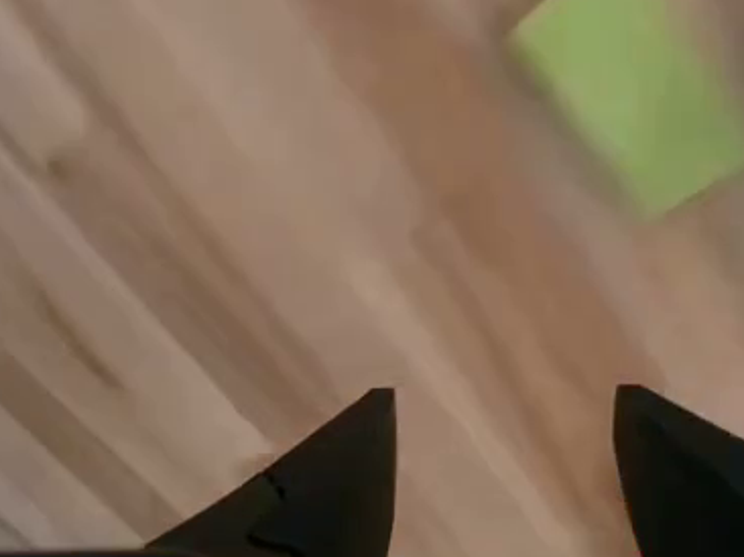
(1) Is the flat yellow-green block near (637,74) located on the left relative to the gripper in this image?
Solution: no
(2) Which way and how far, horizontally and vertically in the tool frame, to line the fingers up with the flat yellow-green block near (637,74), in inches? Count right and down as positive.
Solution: 1.4, -2.0
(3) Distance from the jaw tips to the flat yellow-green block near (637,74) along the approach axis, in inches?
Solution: 2.9
